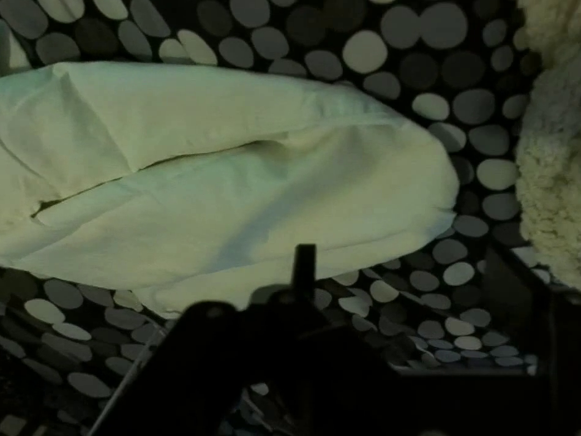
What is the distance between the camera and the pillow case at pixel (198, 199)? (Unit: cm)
approx. 32.8 cm

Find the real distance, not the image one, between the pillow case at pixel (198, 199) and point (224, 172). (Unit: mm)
approx. 32 mm

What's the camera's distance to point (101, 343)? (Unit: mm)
approx. 735 mm

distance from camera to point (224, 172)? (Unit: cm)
approx. 31.3 cm

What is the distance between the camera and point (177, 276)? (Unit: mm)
approx. 417 mm

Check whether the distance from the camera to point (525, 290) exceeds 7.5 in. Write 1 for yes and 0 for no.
0

